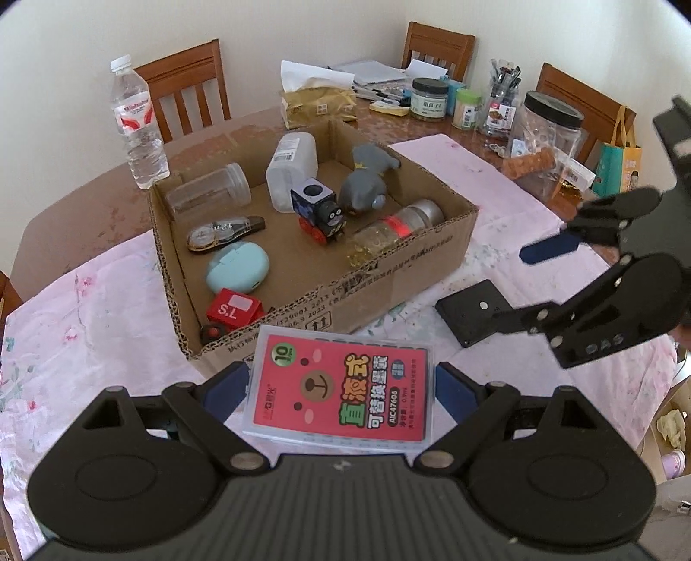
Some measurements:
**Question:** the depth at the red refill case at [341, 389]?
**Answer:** The camera is 13.7 cm from the red refill case at [341, 389].

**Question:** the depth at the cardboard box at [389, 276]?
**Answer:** The camera is 23.1 cm from the cardboard box at [389, 276].

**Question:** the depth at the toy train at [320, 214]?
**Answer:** The camera is 27.9 cm from the toy train at [320, 214].

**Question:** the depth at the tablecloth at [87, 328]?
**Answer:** The camera is 26.2 cm from the tablecloth at [87, 328].

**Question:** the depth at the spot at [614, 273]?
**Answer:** The camera is 12.7 cm from the spot at [614, 273].

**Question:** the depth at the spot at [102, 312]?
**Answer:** The camera is 27.6 cm from the spot at [102, 312].

